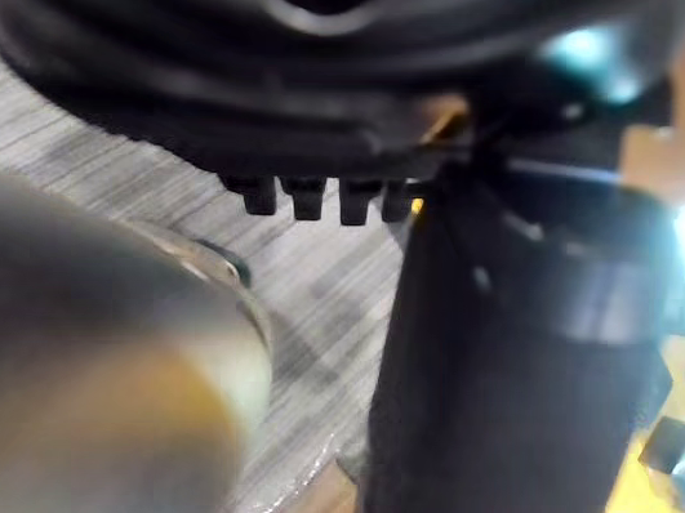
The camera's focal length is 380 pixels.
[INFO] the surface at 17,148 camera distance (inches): 19
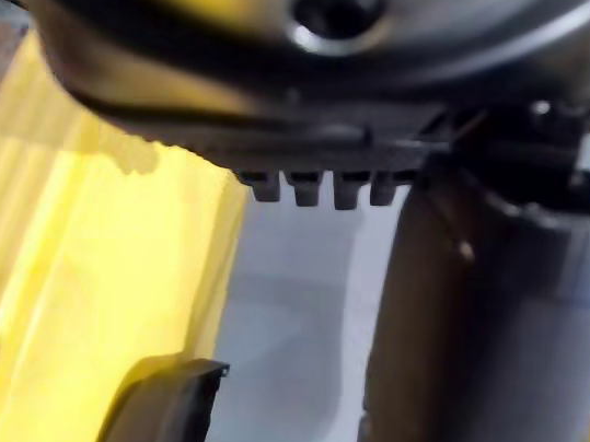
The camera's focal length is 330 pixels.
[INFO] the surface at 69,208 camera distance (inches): 7
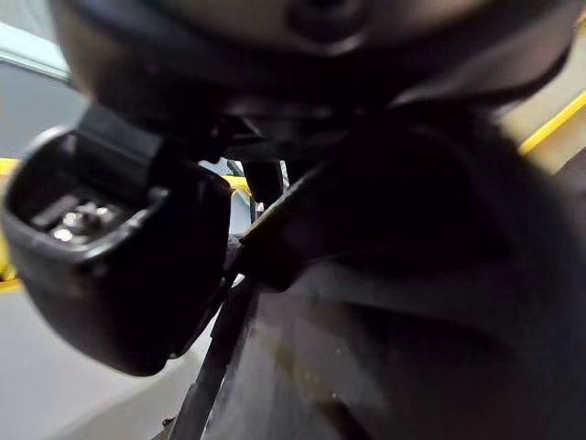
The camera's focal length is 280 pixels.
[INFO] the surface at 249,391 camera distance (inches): 3
